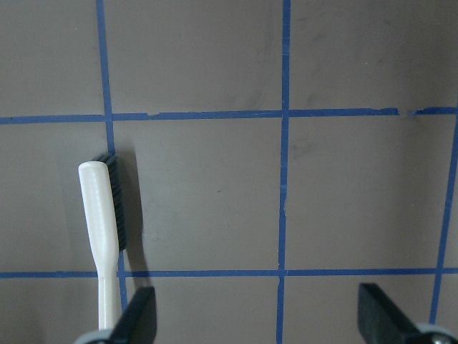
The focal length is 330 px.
What is the depth gap between the gripper fingertips and the brush located at (x=99, y=175), along the approach direction only?
=> About 26.4 centimetres.
In this wrist-cam shot, is the brush located at (x=99, y=175) right of the fingers?
=> No.
